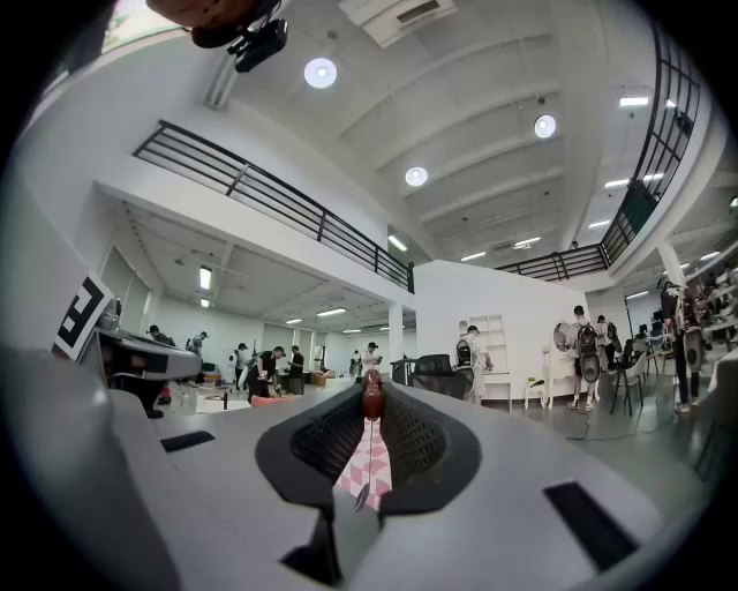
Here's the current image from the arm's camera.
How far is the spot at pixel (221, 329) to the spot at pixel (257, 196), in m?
~5.716 meters

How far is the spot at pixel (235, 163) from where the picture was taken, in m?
~1.833 meters

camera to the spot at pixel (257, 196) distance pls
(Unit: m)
~2.126 meters

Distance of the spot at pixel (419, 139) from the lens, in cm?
~357.2 centimeters

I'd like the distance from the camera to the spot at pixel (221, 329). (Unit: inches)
~207.2 inches

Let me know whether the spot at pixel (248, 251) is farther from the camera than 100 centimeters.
yes

